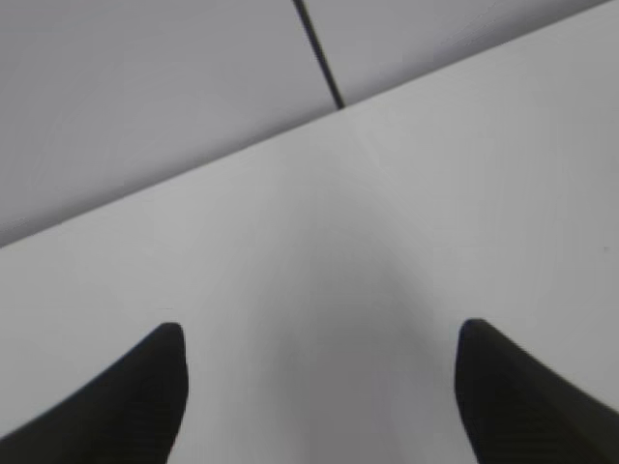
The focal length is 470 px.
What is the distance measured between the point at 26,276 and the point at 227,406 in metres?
0.238

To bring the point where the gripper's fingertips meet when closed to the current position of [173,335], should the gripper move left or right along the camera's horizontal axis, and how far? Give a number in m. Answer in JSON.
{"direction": "left", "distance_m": 0.034}

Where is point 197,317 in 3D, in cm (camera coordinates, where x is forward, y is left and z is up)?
(34.3, 8.3, -7.1)

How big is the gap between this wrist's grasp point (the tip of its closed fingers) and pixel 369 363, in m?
0.175

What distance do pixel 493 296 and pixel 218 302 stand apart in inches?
7.35

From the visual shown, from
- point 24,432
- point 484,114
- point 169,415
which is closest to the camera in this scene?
point 24,432

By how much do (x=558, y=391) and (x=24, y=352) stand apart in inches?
16.21

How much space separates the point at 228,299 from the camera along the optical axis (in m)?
0.342

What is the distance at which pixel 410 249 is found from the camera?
30.9 centimetres

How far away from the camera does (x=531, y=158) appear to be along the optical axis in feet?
1.012

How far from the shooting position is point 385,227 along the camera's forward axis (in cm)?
32.3

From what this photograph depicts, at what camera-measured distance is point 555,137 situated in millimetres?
309

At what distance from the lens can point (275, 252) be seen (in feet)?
1.136

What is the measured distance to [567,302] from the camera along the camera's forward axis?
258 millimetres

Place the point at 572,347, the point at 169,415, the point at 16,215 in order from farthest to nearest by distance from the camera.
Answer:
the point at 16,215
the point at 572,347
the point at 169,415

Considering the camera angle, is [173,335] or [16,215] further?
[16,215]

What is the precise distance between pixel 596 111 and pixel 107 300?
1.235 ft

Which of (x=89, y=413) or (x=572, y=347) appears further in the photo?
(x=572, y=347)

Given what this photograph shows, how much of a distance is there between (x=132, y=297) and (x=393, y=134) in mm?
236

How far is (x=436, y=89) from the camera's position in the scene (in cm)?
35.8

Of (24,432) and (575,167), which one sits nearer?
(24,432)

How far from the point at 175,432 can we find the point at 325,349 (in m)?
0.194

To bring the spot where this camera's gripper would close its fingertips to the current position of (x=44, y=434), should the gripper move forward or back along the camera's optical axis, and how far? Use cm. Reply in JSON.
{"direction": "back", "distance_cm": 4.7}

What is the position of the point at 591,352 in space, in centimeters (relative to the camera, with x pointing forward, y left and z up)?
(24.2, -14.1, -6.8)

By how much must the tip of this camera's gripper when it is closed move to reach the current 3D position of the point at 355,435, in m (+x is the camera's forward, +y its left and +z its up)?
(0.148, -0.022, -0.089)

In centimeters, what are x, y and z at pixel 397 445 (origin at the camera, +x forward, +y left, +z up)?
(25.8, -4.5, -12.2)

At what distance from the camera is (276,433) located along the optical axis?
0.934ft
